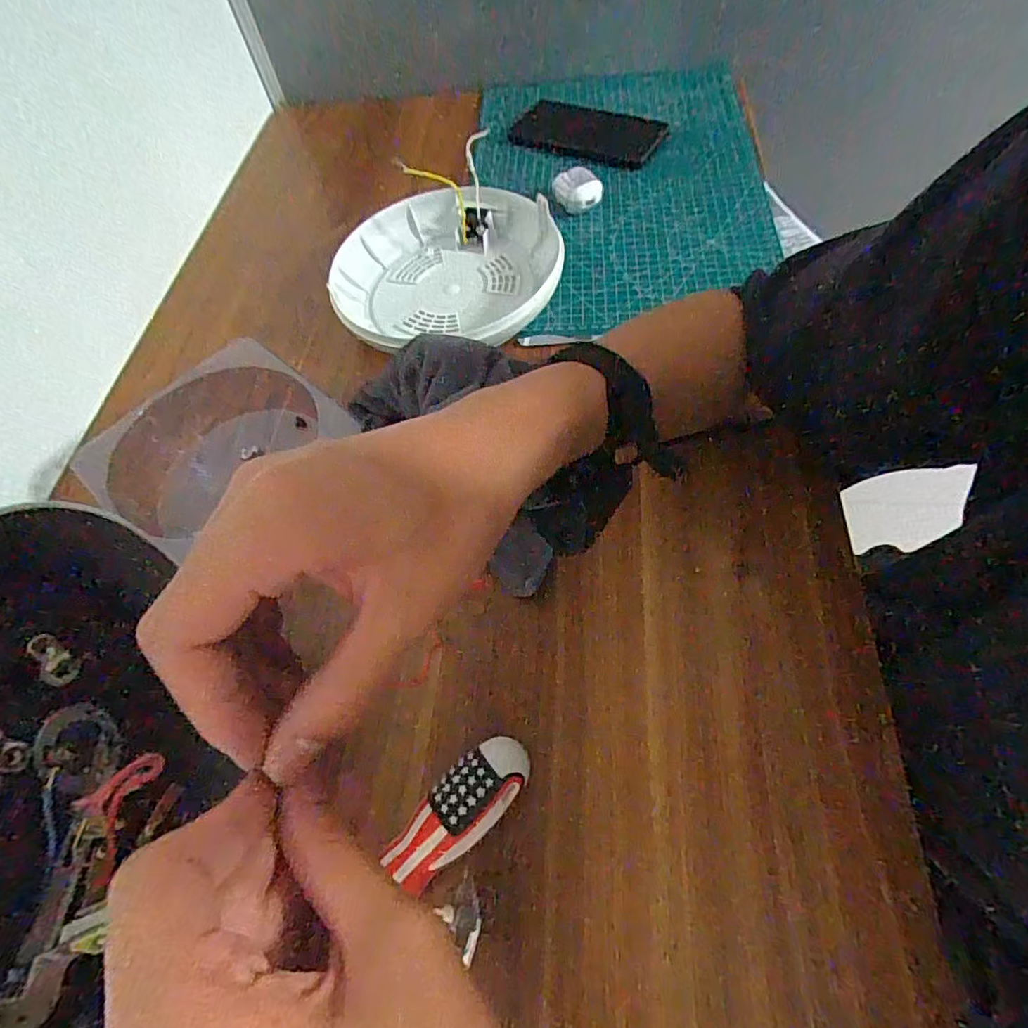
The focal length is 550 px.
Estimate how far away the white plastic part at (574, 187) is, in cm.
53.8
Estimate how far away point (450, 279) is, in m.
0.467
